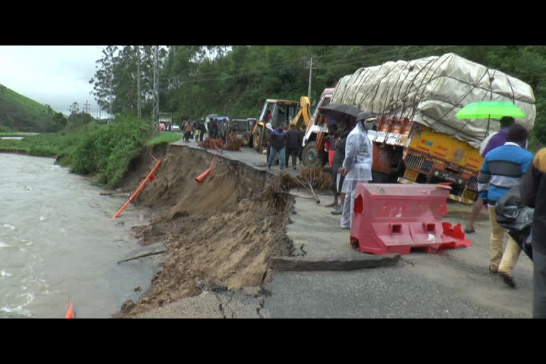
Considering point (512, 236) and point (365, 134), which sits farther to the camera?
point (365, 134)

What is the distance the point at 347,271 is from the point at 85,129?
41.8 metres

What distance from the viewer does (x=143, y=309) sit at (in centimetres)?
587

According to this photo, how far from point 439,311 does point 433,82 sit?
21.9 ft

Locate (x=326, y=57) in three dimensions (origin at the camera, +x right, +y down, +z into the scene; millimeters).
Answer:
(5412, -12581, 42125)

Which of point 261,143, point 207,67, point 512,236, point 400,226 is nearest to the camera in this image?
point 512,236

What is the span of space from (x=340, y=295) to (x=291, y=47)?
47.2 m

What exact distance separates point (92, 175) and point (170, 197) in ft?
44.7

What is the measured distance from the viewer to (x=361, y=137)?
6828 millimetres

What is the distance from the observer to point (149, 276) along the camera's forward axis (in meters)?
9.14

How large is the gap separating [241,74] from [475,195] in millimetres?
46688

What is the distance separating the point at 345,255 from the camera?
565cm

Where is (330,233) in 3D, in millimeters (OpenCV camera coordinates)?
(958, 852, 6906)

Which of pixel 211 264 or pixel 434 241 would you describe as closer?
pixel 434 241

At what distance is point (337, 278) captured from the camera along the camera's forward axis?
482 cm

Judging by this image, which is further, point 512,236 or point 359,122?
point 359,122

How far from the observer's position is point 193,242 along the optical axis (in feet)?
34.6

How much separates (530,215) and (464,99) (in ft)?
18.6

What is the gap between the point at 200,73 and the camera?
66.7 metres

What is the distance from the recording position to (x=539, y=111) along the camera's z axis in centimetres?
1841

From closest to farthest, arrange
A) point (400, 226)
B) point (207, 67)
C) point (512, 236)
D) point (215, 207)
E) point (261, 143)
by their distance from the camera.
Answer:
point (512, 236) → point (400, 226) → point (215, 207) → point (261, 143) → point (207, 67)

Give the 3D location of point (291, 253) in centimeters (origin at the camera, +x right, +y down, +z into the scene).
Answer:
(26, 100, 587)

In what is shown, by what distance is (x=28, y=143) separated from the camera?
54.4 m
